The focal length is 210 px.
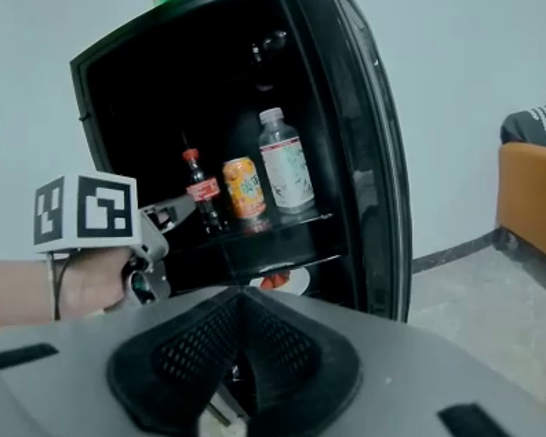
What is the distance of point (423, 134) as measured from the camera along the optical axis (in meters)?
0.68

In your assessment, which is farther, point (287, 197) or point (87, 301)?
point (287, 197)

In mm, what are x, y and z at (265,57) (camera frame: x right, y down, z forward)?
(-6, -236, 253)

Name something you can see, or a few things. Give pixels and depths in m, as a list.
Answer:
- fridge door (359,115): 0.195 m

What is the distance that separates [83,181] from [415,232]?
3.471ft

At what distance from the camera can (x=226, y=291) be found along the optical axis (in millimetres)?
104

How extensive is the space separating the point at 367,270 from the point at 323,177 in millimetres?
155

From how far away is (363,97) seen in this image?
184mm

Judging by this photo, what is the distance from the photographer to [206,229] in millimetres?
372

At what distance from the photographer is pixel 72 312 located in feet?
0.43

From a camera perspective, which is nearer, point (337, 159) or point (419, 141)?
point (337, 159)

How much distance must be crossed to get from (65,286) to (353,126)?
0.32 metres

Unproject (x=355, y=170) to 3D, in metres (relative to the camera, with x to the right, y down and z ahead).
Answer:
(0.094, -0.053, 0.227)

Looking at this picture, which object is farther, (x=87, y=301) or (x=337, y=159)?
(x=337, y=159)

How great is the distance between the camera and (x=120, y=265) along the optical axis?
6.67 inches

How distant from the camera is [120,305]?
0.18 meters

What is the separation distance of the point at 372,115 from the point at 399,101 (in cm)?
66.6

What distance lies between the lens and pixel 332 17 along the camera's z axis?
0.503ft
